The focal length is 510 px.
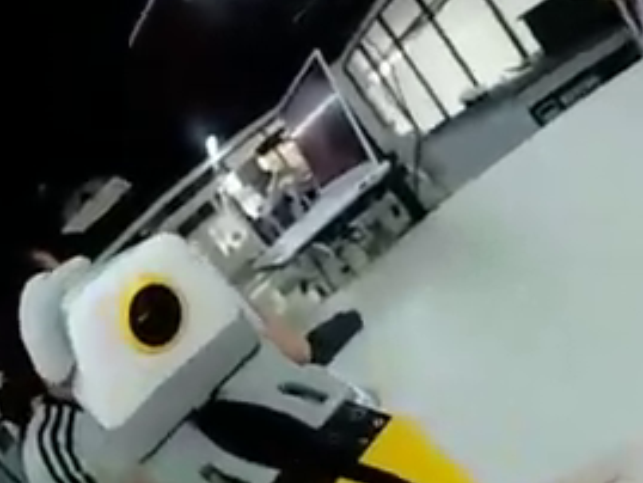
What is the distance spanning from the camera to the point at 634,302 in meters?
0.273

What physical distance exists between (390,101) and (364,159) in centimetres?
512.4

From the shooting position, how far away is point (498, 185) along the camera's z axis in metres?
0.810

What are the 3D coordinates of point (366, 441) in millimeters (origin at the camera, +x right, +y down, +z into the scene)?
(11, 59, 143)

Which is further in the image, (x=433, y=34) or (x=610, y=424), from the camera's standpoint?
(x=433, y=34)

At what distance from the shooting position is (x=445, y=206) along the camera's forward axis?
92.4cm

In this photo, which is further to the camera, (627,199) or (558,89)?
(558,89)

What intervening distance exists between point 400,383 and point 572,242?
0.202m

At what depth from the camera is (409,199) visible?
1047mm

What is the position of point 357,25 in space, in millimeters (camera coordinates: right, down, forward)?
(250, -2490, 5495)

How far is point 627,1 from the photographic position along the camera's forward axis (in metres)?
2.173

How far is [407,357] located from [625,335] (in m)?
0.229

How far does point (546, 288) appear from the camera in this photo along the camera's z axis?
380 millimetres

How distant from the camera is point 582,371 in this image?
0.256 metres

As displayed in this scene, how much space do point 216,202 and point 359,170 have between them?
196.95 inches

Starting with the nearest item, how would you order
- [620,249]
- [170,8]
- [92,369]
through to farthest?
1. [92,369]
2. [620,249]
3. [170,8]

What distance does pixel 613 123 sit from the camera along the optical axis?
2.268ft

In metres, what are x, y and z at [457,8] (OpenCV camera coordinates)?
(1.151, -2.312, 4.463)

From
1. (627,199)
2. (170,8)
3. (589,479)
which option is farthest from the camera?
(170,8)

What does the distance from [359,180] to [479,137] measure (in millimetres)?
2017

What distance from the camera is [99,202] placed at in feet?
18.161

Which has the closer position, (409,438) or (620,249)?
(409,438)

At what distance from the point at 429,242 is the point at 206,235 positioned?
521.9 centimetres
